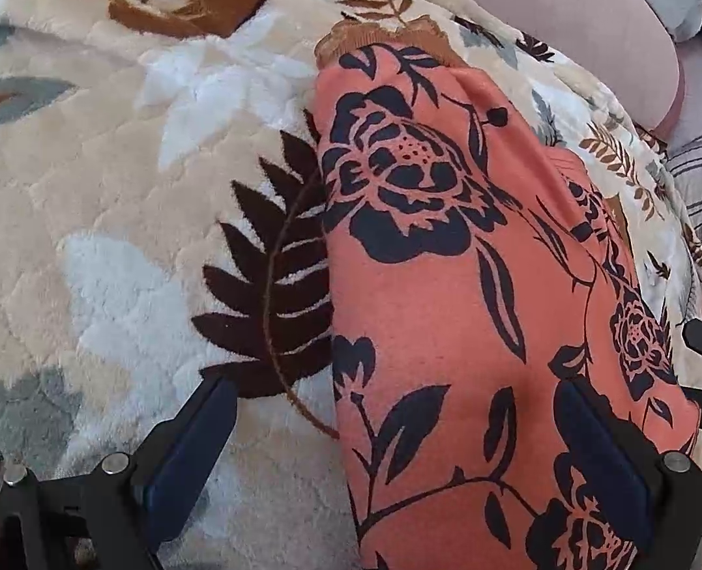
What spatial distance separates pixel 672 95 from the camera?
46.1 cm

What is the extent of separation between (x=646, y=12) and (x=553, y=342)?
633mm

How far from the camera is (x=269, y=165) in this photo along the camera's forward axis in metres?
0.163

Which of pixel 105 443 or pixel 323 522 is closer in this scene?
pixel 105 443

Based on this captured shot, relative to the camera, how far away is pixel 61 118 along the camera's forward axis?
118 mm

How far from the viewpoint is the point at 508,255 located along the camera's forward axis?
0.121m

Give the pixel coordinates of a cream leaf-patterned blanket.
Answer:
(35, 182)

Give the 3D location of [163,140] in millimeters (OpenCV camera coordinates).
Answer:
(-76, -56, 140)

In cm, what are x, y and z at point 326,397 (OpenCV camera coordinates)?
(-0.9, 4.1, 14.1)

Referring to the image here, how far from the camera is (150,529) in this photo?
0.202ft

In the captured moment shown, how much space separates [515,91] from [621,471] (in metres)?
0.339

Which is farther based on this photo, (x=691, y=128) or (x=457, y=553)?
(x=691, y=128)

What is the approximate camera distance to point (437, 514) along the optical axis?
0.091 m

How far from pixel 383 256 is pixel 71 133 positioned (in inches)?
5.07

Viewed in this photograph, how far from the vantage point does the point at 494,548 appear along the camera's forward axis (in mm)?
88

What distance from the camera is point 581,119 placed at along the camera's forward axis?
0.377 meters

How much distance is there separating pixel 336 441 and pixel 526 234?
10.1 centimetres

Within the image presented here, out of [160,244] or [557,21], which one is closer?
[160,244]
